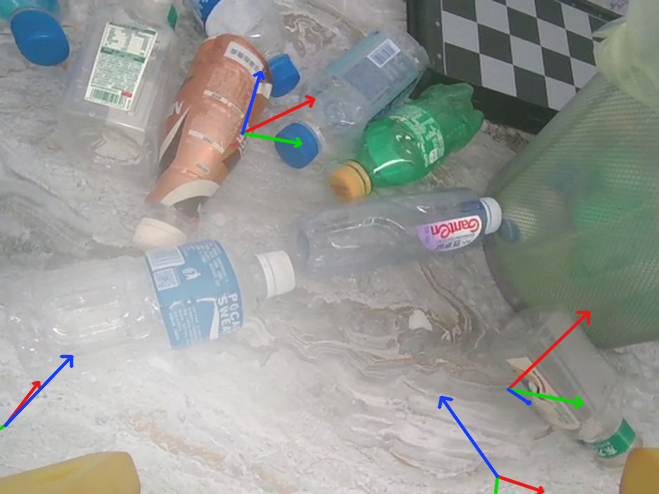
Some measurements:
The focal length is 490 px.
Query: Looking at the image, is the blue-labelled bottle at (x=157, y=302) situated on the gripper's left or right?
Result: The blue-labelled bottle at (x=157, y=302)? left.
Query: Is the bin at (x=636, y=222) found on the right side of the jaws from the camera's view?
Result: Yes
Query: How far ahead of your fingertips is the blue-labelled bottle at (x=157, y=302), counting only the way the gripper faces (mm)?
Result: 178 mm.
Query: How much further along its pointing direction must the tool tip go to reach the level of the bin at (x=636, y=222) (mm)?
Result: 259 mm.
